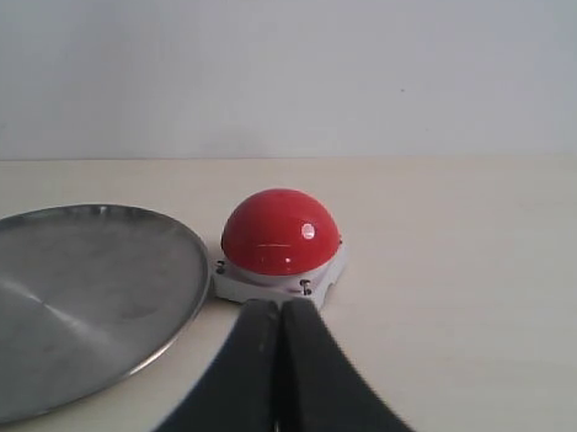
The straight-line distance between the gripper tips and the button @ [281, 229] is 33.1 centimetres.
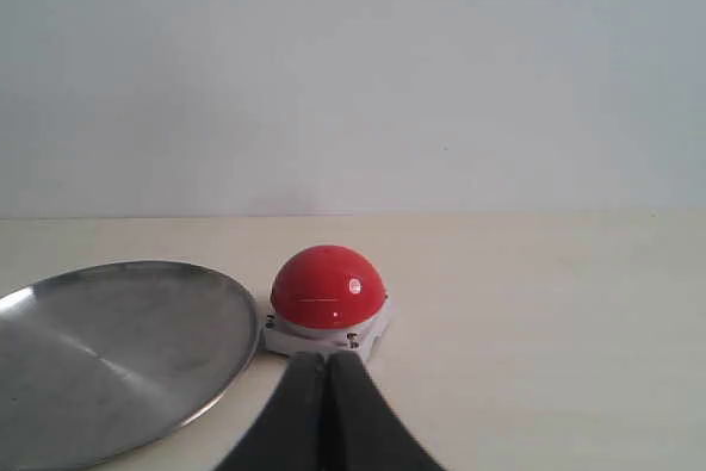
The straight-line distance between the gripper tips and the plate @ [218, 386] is 33.3 centimetres.
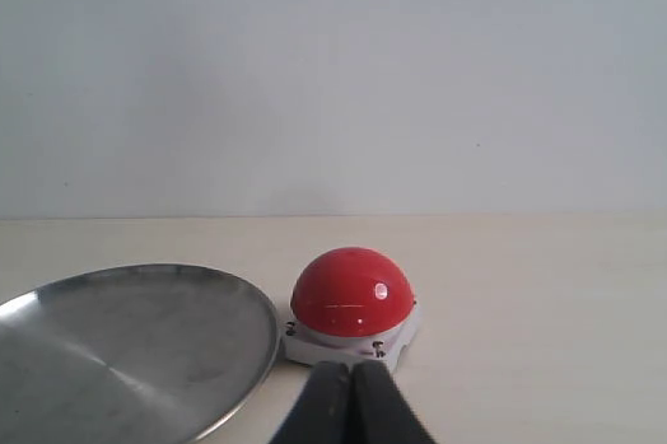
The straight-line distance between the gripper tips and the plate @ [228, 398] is 33.5 centimetres.
